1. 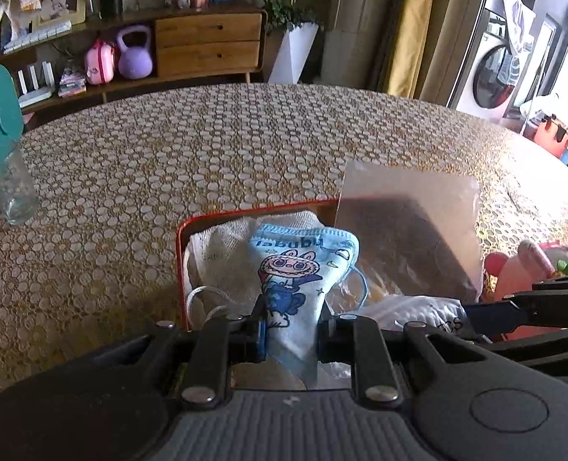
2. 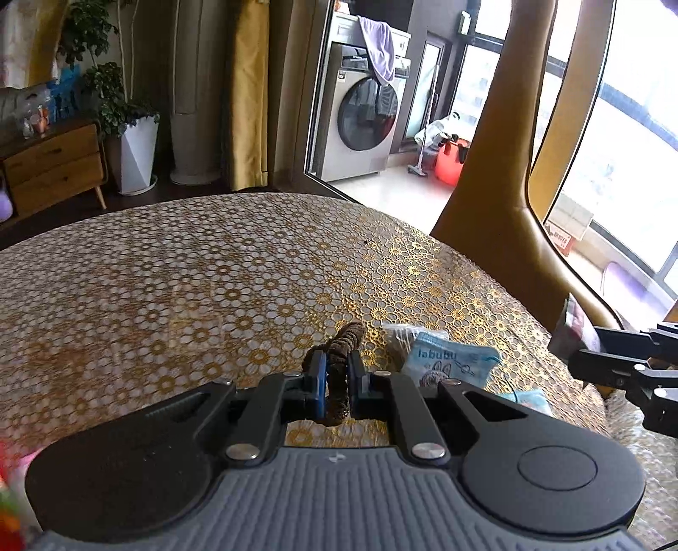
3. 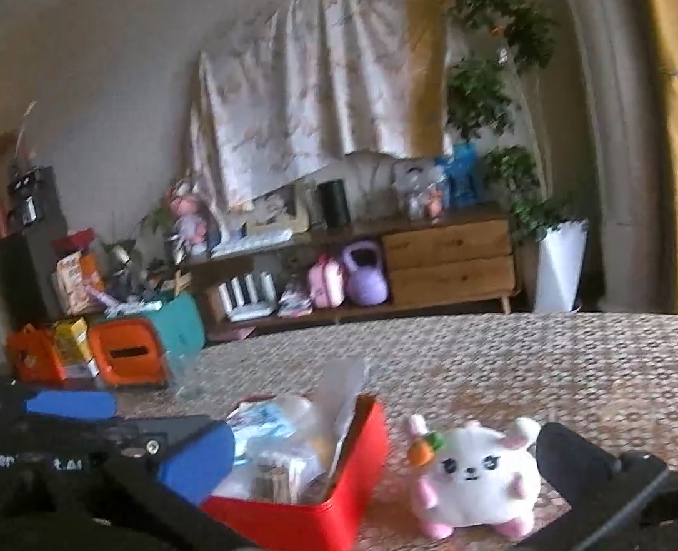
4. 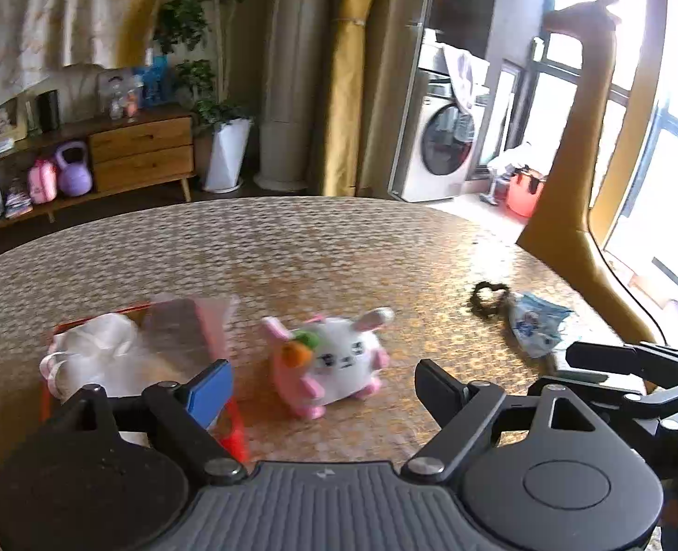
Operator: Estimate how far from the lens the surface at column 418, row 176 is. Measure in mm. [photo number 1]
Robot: Close to 218 millimetres.
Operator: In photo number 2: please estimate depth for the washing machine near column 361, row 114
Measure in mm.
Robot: It's about 1611 millimetres away.
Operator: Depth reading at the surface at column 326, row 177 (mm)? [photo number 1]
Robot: It's roughly 343 millimetres from the lens.
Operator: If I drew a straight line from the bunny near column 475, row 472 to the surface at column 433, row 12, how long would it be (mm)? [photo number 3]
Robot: Around 1962 millimetres.
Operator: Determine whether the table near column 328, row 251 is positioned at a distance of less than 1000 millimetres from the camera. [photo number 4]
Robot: Yes
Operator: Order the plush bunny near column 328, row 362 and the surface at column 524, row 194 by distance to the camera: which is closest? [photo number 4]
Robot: The plush bunny near column 328, row 362 is nearer.
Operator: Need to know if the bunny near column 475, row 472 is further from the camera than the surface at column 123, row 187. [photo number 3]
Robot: No
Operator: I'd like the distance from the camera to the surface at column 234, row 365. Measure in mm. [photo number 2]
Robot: 291 millimetres from the camera.
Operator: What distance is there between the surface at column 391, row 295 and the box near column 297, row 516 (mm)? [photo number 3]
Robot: Somewhere around 1599 millimetres.
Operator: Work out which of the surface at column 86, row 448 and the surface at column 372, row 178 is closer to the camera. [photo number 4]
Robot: The surface at column 86, row 448, by the look of it.
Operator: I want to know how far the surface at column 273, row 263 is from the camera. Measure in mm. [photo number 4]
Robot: About 541 millimetres.
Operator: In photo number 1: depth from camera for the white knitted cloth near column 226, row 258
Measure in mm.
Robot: About 175 millimetres from the camera.
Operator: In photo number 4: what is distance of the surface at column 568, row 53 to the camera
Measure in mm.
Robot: It's 1851 millimetres away.
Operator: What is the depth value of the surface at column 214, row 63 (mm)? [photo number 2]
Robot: Looks like 1120 millimetres.
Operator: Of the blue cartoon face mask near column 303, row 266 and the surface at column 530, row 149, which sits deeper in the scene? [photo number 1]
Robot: The surface at column 530, row 149 is farther.
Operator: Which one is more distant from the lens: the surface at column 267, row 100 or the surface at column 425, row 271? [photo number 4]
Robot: The surface at column 267, row 100 is the farther one.
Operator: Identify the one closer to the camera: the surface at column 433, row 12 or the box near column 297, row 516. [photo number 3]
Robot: Pretty sure it's the box near column 297, row 516.
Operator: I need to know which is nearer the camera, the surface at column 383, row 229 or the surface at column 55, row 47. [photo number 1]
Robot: The closer one is the surface at column 383, row 229.
